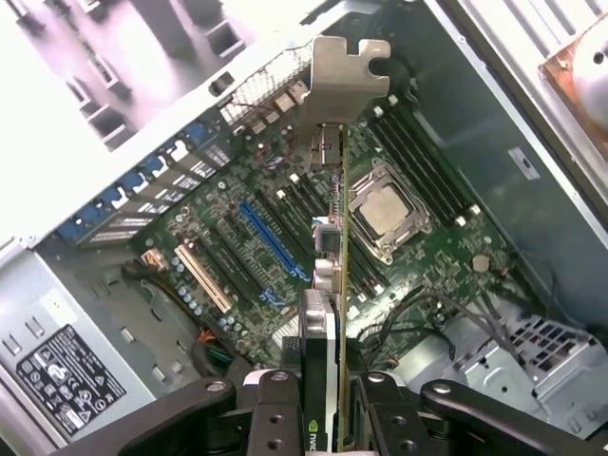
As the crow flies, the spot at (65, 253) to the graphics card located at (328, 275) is 23.7cm.
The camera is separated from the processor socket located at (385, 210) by 40.4cm.
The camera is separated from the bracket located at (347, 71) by 11.3cm.
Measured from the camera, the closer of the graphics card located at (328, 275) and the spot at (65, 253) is the graphics card located at (328, 275).
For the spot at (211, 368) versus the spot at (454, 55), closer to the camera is the spot at (454, 55).
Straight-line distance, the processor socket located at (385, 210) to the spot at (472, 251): 11.0cm.
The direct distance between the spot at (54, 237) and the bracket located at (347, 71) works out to 27.5cm.
